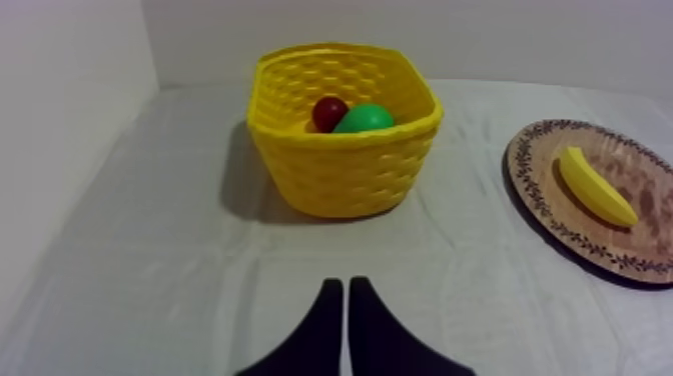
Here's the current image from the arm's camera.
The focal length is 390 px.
From where this photo was taken, how far away is point (59, 120)? Use centimetres. Answer in JSON.
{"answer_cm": 40.4}
What's the camera depth reading for the basket? Use centimetres. Answer in JSON.
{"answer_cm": 33.5}
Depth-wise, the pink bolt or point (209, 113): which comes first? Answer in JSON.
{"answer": null}
Tell me whether the green fruit is closer to the camera than point (660, 136). Answer in JSON.
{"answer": true}
From where this photo was taken, how far away is the banana? Use centimetres. Answer in JSON.
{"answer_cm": 36.2}
Tell me how far into the scene point (597, 233) sits, measured from the camera. Use centimetres. Answer in JSON.
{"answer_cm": 34.6}
What's the camera depth reading for the small red fruit? Use centimetres. Answer in JSON.
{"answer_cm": 48.1}
